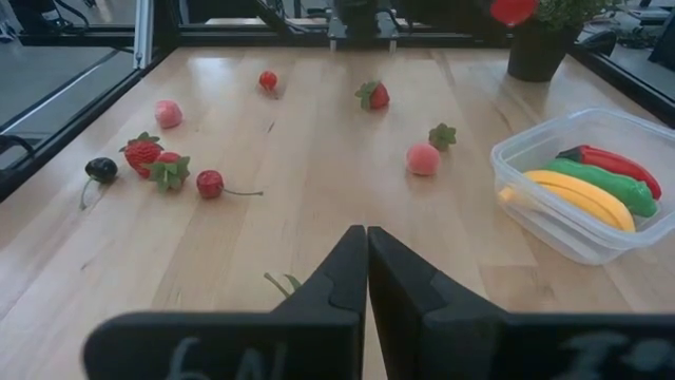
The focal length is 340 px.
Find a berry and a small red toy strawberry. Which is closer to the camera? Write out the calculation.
Berry: at (373, 94), depth ≈ 43.8 cm
Small red toy strawberry: at (141, 151), depth ≈ 33.4 cm
Depths: 33.4 < 43.8
Answer: small red toy strawberry
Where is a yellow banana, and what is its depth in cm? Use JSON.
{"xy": [573, 189], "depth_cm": 27.1}
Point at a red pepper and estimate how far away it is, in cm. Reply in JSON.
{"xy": [586, 154], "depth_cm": 31.5}
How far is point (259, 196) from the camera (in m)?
0.320
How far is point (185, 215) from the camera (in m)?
0.301
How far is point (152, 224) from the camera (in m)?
0.294
